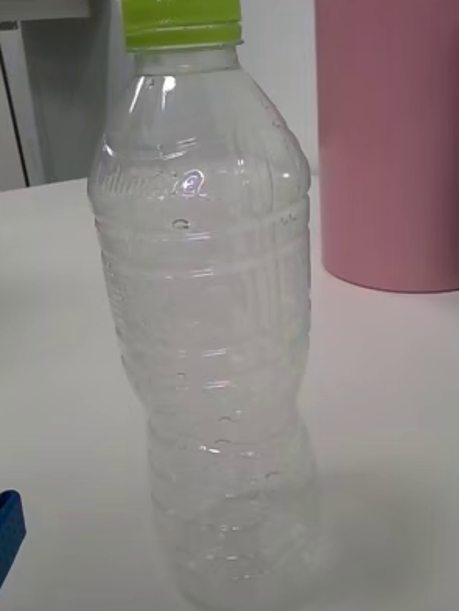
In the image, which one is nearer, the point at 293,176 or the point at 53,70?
the point at 293,176

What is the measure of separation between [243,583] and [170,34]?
0.18 m

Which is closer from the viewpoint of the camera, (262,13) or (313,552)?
(313,552)

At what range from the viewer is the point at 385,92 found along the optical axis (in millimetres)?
414

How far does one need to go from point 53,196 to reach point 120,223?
73.0cm

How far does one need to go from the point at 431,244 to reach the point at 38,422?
11.75 inches

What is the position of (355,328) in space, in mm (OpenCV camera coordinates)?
(87, 16, 422)

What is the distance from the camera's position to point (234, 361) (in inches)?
6.79

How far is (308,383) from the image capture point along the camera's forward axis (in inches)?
14.20

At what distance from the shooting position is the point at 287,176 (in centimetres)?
16.3

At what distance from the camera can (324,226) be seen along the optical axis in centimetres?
51.4

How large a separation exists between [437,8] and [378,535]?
31.8 cm

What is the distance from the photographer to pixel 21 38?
261.9cm

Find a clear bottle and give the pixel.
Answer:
(207, 310)

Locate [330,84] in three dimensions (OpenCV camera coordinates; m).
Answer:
(0.073, -0.159, 0.445)

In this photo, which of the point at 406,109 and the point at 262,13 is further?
the point at 262,13

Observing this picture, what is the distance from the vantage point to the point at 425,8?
1.255ft

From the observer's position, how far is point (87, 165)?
2.12m
